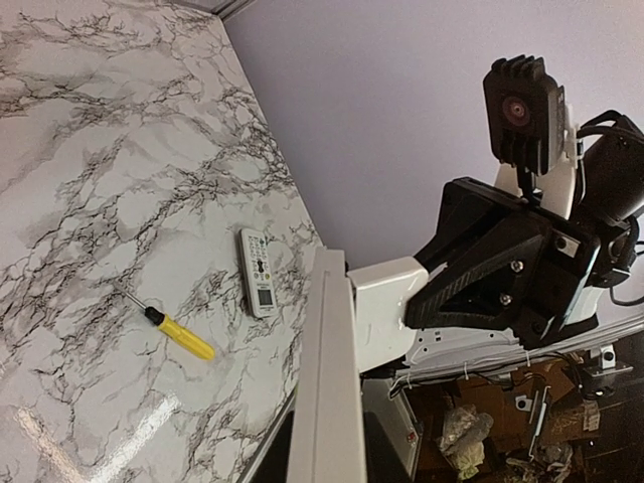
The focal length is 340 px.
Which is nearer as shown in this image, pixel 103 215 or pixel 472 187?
pixel 472 187

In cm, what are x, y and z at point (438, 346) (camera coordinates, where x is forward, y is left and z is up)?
(53.8, -18.5, -16.5)

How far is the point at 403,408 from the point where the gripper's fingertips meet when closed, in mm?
897

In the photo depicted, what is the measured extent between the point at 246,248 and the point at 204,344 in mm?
159

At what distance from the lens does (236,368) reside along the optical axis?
41.7 cm

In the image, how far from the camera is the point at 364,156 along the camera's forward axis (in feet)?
2.206

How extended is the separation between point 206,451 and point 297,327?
27.2 centimetres

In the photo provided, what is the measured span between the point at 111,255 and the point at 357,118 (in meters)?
0.520

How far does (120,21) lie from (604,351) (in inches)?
46.33

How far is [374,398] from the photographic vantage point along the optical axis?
2.410 ft

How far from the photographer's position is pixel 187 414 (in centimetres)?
32.7

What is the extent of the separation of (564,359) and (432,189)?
52.1 centimetres

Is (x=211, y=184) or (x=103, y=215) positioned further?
(x=211, y=184)

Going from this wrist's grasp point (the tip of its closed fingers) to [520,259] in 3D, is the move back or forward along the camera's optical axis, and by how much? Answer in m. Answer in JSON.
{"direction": "forward", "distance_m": 0.060}

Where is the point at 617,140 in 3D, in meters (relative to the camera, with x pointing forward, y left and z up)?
(0.157, -0.186, 0.070)

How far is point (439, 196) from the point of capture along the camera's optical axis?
654 millimetres

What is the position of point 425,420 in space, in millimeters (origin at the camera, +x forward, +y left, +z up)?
(1952, -624, -1108)

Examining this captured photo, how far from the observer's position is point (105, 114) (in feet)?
1.077

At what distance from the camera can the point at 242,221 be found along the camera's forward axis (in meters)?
0.514

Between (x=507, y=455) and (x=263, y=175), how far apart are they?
3223 millimetres

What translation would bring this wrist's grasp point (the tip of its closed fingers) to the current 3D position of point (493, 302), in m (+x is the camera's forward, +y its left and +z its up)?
(0.075, -0.088, 0.024)

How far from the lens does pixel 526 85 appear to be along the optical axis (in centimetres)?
11.7

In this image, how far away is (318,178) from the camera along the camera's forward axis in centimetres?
72.0

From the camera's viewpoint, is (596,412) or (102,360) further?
(596,412)

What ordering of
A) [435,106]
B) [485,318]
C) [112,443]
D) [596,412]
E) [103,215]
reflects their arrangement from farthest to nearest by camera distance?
[596,412]
[435,106]
[103,215]
[112,443]
[485,318]

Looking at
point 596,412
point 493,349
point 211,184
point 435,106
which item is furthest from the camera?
point 596,412

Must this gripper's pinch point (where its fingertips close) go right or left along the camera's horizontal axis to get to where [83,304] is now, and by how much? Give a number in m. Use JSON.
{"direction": "left", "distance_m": 0.234}
